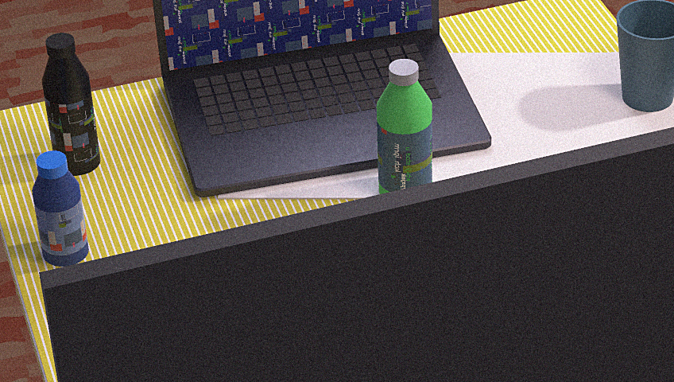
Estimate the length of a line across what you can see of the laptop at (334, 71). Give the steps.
Actual size ≈ 32.8 cm
Opposite edges: (168, 100), (448, 52)
Size in pixels = √((448 − 168)² + (100 − 52)²) = 284 px
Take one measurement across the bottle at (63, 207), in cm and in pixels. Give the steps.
Actual size ≈ 4.8 cm
Opposite edges: (35, 212), (82, 204)
Size in pixels = √((82 − 35)² + (212 − 204)²) = 48 px
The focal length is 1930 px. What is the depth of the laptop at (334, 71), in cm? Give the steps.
Distance from the camera = focal length × actual size ÷ size in pixels = 1930 × 32.8 ÷ 284 = 222.9 cm
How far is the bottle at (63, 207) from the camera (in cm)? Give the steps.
Distance from the camera = focal length × actual size ÷ size in pixels = 1930 × 4.8 ÷ 48 = 193.0 cm
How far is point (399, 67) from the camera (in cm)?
195.8
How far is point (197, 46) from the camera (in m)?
2.20
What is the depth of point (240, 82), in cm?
219.9
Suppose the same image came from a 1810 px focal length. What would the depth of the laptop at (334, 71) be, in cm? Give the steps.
Distance from the camera = focal length × actual size ÷ size in pixels = 1810 × 32.8 ÷ 284 = 209.0 cm
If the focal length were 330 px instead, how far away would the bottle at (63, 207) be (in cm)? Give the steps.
Distance from the camera = focal length × actual size ÷ size in pixels = 330 × 4.8 ÷ 48 = 33.0 cm
